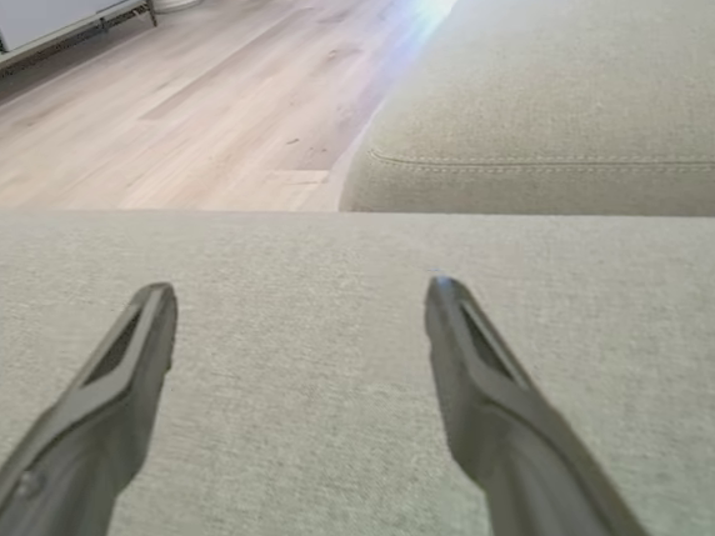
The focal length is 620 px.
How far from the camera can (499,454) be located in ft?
0.265

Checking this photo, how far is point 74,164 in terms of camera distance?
1505 mm

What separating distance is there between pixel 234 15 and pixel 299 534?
9.528ft

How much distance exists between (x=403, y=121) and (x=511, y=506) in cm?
45.7

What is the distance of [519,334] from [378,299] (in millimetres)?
58

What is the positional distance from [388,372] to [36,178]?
5.014ft

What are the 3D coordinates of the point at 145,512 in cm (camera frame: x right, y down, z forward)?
(-6.2, 7.2, 17.6)

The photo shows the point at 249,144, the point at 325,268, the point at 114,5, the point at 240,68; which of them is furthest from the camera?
the point at 114,5

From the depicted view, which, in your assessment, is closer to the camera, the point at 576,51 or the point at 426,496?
the point at 426,496

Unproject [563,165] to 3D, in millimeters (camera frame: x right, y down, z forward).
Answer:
(139, -70, 435)

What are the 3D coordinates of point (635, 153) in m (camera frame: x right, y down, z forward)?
(0.182, -0.076, 0.423)

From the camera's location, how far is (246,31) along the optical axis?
242.9cm

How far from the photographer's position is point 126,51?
2.494 m

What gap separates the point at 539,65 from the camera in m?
0.507

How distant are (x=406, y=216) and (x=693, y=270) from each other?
142mm

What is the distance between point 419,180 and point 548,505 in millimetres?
411

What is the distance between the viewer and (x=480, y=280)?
26.1 centimetres

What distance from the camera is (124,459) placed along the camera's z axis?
7.9 centimetres

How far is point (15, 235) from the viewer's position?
38.1 cm

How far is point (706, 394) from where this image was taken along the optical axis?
19.2 cm

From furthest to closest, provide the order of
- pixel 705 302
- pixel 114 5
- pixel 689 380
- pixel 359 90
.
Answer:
pixel 114 5
pixel 359 90
pixel 705 302
pixel 689 380

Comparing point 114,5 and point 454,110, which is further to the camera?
point 114,5

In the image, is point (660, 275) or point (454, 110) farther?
point (454, 110)
